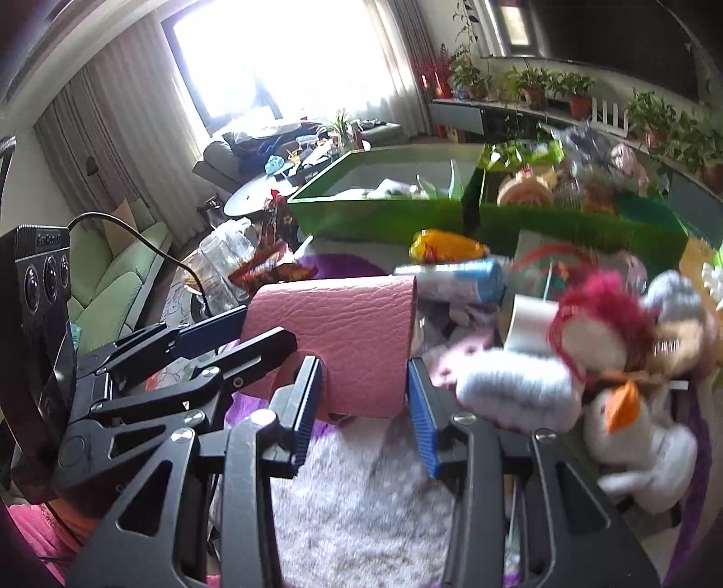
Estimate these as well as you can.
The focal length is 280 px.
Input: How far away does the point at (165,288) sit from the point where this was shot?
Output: 179 cm
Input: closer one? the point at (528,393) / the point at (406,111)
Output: The point at (528,393)
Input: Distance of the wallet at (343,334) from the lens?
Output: 13 cm
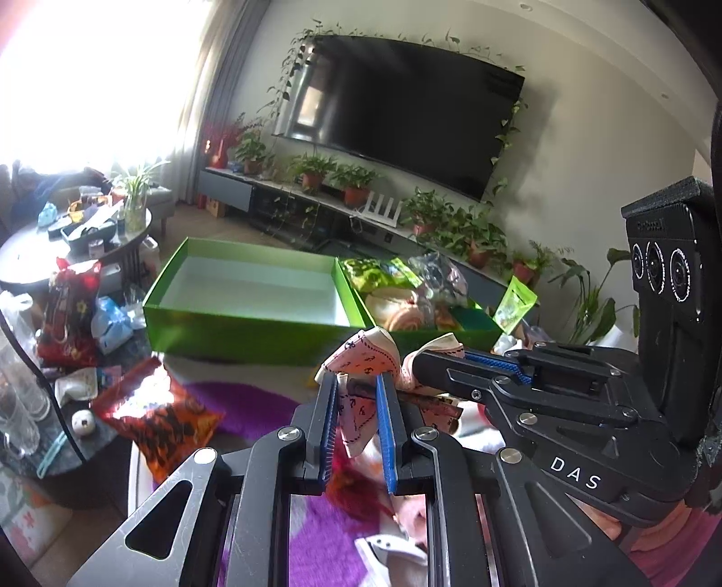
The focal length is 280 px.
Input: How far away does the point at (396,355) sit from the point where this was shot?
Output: 13 cm
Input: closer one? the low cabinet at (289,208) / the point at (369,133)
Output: The point at (369,133)
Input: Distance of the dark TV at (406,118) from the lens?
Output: 142 cm
